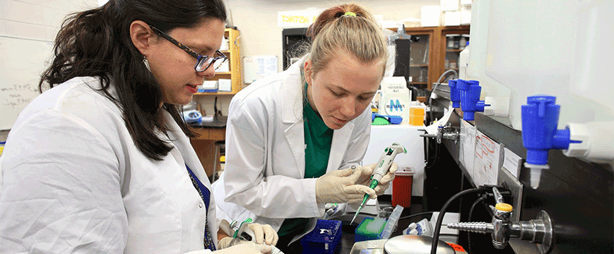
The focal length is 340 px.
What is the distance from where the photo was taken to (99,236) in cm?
58

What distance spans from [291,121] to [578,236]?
96 cm

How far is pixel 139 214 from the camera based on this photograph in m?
0.68

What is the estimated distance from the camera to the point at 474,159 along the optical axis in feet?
3.91

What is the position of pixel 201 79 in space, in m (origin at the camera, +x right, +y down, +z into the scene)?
(-0.27, -0.12, 0.88)

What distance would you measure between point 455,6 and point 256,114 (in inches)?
179

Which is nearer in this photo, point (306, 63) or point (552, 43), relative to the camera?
point (552, 43)

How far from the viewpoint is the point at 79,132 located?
58 centimetres

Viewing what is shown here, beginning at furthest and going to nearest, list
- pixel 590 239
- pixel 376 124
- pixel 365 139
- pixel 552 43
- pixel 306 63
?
pixel 376 124 → pixel 365 139 → pixel 306 63 → pixel 552 43 → pixel 590 239

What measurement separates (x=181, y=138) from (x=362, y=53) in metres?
0.62

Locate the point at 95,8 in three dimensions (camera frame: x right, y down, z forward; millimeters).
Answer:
(-490, -275, 791)

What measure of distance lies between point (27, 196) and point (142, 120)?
0.25 meters

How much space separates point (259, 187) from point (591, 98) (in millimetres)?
1050

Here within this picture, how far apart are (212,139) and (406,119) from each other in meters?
2.75

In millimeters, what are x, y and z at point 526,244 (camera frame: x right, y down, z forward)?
(470, 251, 731)

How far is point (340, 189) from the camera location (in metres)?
1.24

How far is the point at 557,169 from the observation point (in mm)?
588

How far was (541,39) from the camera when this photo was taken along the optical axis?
69 centimetres

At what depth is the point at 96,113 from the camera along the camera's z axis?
2.08 ft

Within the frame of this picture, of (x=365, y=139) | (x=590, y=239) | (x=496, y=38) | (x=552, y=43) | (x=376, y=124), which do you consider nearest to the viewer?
(x=590, y=239)

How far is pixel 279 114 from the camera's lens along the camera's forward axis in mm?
1333

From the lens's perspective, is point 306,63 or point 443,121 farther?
point 443,121

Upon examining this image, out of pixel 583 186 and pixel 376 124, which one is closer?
pixel 583 186
